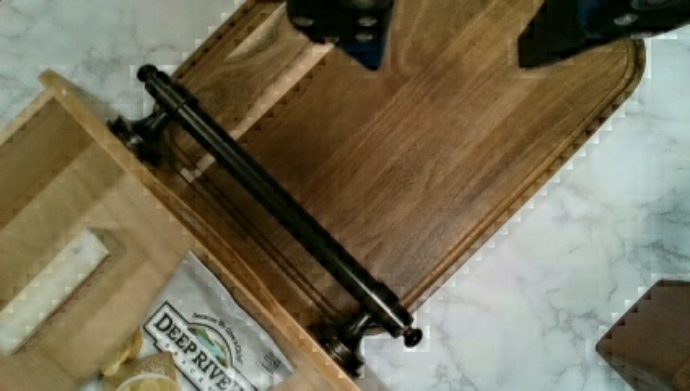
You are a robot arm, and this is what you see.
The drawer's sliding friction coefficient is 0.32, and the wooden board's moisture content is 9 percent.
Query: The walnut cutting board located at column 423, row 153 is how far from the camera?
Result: 45.3 cm
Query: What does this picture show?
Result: An open wooden drawer with a dark bar handle, holding a snack bag and a few other items, sits over a brown wooden board on a marble-patterned surface.
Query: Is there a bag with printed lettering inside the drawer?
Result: Yes, there is a bag with lettering on it in the drawer.
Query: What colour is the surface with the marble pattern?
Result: White with grey veins
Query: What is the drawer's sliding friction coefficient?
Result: 0.32
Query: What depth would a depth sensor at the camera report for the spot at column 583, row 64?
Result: 45.5 cm
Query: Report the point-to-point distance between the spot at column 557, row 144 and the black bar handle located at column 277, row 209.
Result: 25.5 cm
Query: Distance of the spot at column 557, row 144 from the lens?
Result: 44.9 cm
